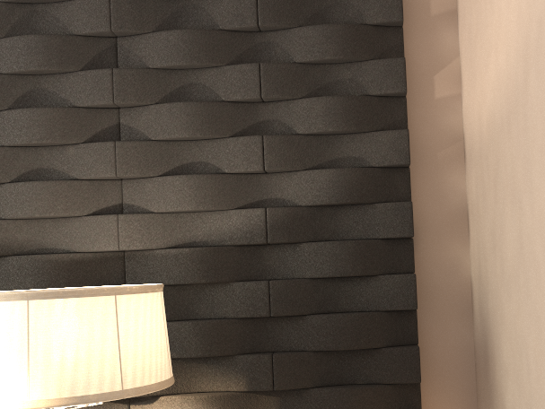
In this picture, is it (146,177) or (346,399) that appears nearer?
(346,399)

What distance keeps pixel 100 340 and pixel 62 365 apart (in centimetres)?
8

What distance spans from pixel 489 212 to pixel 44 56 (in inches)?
50.8

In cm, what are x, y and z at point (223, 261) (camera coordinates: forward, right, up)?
(219, -13, -16)

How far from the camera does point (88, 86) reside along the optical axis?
227 centimetres

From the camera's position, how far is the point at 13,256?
7.44 feet

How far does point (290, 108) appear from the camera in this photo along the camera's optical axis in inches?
87.4

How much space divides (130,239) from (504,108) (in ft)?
3.73

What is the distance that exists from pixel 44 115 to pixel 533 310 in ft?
4.92

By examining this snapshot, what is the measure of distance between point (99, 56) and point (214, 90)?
333 millimetres

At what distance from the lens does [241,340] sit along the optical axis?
2182 millimetres

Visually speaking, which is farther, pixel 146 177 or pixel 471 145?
pixel 146 177

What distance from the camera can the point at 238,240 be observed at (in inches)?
86.3

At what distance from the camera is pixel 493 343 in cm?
177

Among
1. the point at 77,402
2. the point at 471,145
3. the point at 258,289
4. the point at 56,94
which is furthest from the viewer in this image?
the point at 56,94

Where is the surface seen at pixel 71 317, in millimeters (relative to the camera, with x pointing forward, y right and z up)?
(1631, -392, -224)

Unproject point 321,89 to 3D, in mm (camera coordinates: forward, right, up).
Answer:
(2221, 140, 321)

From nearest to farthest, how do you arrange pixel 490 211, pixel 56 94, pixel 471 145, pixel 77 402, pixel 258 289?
pixel 77 402 < pixel 490 211 < pixel 471 145 < pixel 258 289 < pixel 56 94

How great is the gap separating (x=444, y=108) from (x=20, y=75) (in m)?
1.18

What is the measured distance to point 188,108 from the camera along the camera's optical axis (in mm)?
2220

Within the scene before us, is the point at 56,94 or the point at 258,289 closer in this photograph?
the point at 258,289

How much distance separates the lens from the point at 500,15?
4.88 feet

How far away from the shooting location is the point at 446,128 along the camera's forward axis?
2228mm
